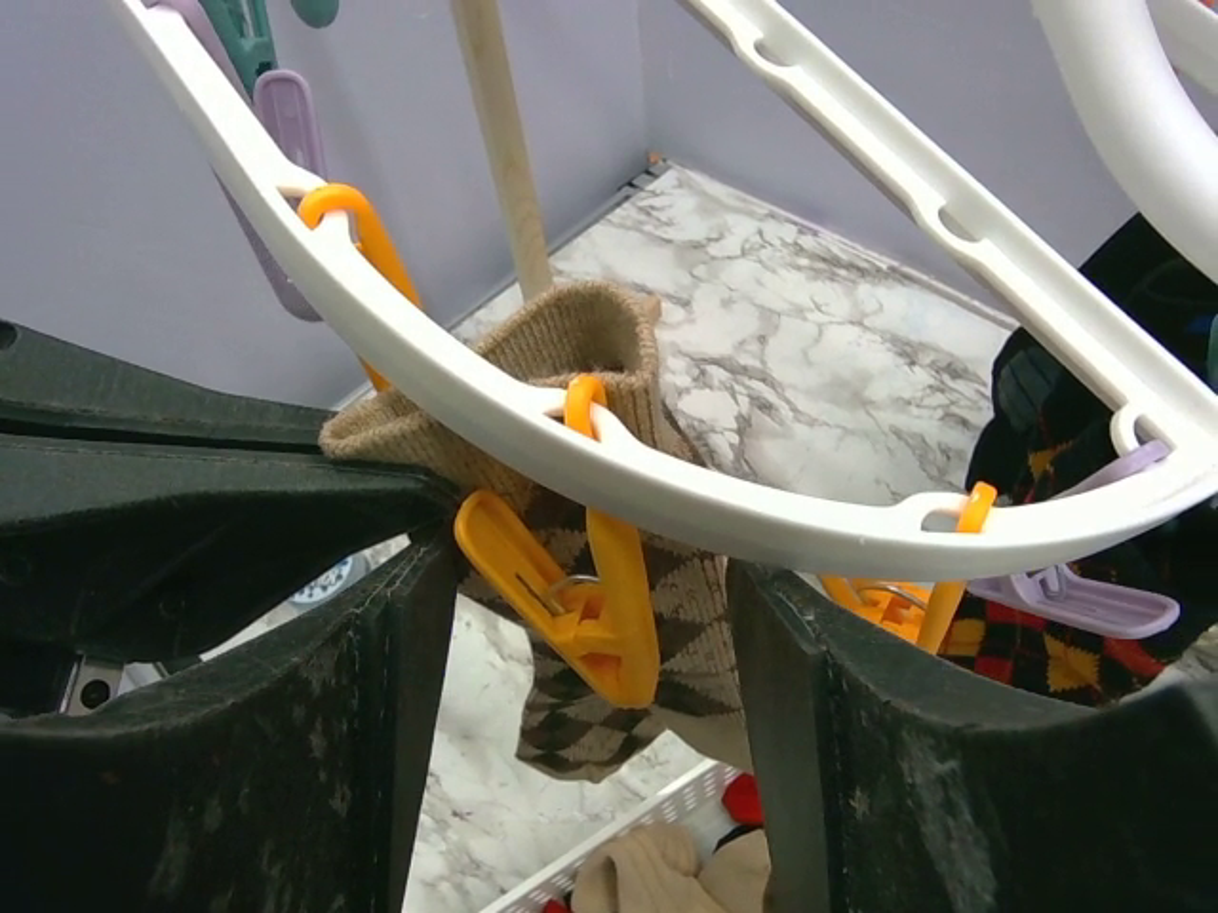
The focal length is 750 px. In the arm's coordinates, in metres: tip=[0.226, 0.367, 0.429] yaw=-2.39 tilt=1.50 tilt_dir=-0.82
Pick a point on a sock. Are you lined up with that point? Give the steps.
Sock: pixel (585, 328)
Where the gripper would land if it went straight down: (585, 559)
Gap right in the picture ~ 0.004 m
Gap up in the picture ~ 0.029 m
Picture right, in the arm's axes = (cos(yaw), sin(yaw)) = (cos(-2.39), sin(-2.39)) = (-0.731, -0.683)
Picture up, in the arm's axes = (-sin(yaw), cos(yaw)) = (0.683, -0.731)
Move = gap right * picture right + gap up * picture up = 0.004 * (-0.731, -0.683) + 0.029 * (0.683, -0.731) = (0.017, -0.024) m
Goal = tip + move = (0.226, 0.367) + (0.017, -0.024) = (0.243, 0.343) m
Distance to move = sqrt(0.017**2 + (-0.024)**2) = 0.029 m
Lined up (within 0.02 m)? 0.029 >= 0.02, so no
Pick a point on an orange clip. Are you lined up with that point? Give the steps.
Orange clip: pixel (594, 619)
Where the gripper would land if it went straight down: (585, 559)
Gap right in the picture ~ 0.003 m
Gap up in the picture ~ -0.013 m
Picture right, in the arm's axes = (cos(yaw), sin(yaw)) = (cos(-2.39), sin(-2.39)) = (-0.731, -0.683)
Picture up, in the arm's axes = (-sin(yaw), cos(yaw)) = (0.683, -0.731)
Move = gap right * picture right + gap up * picture up = 0.003 * (-0.731, -0.683) + (-0.013) * (0.683, -0.731) = (-0.011, 0.007) m
Goal = tip + move = (0.226, 0.367) + (-0.011, 0.007) = (0.215, 0.374) m
Distance to move = sqrt((-0.011)**2 + 0.007**2) = 0.013 m
Lined up (within 0.02 m)? 0.013 < 0.02, so yes
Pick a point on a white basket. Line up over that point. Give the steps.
White basket: pixel (687, 803)
Where the gripper would land if it went straight down: (585, 559)
Gap right in the picture ~ 0.017 m
Gap up in the picture ~ 0.030 m (measured in the arm's xy plane; from this camera angle, the point appears below the landing spot)
Picture right, in the arm's axes = (cos(yaw), sin(yaw)) = (cos(-2.39), sin(-2.39)) = (-0.731, -0.683)
Picture up, in the arm's axes = (-sin(yaw), cos(yaw)) = (0.683, -0.731)
Move = gap right * picture right + gap up * picture up = 0.017 * (-0.731, -0.683) + 0.030 * (0.683, -0.731) = (0.008, -0.034) m
Goal = tip + move = (0.226, 0.367) + (0.008, -0.034) = (0.234, 0.333) m
Distance to move = sqrt(0.008**2 + (-0.034)**2) = 0.035 m
Lined up before the move (within 0.02 m)? 0.035 >= 0.02, so no
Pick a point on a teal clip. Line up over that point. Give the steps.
Teal clip: pixel (252, 42)
Where the gripper would land if it went straight down: (585, 559)
Gap right in the picture ~ -0.090 m
Gap up in the picture ~ 0.144 m
Picture right, in the arm's axes = (cos(yaw), sin(yaw)) = (cos(-2.39), sin(-2.39)) = (-0.731, -0.683)
Picture up, in the arm's axes = (-sin(yaw), cos(yaw)) = (0.683, -0.731)
Move = gap right * picture right + gap up * picture up = -0.090 * (-0.731, -0.683) + 0.144 * (0.683, -0.731) = (0.164, -0.044) m
Goal = tip + move = (0.226, 0.367) + (0.164, -0.044) = (0.390, 0.323) m
Distance to move = sqrt(0.164**2 + (-0.044)**2) = 0.170 m
Lined up before the move (within 0.02 m)? 0.170 >= 0.02, so no
